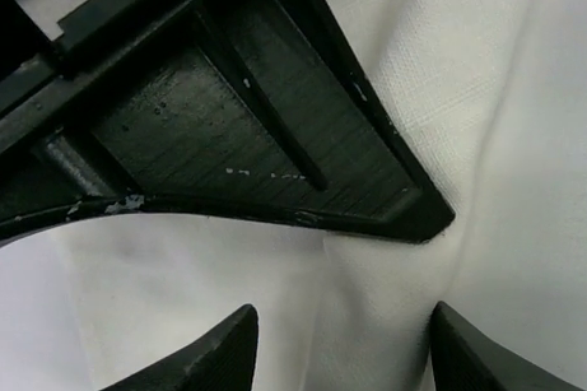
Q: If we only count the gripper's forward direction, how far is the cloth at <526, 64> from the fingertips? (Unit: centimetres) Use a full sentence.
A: Ignoring sideways offset, the cloth at <526, 64> is ahead of the fingertips along the approach axis by 5.3 centimetres.
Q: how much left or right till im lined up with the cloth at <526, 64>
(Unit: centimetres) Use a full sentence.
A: The left/right gap between the gripper fingers and the cloth at <526, 64> measures 5.4 centimetres right.
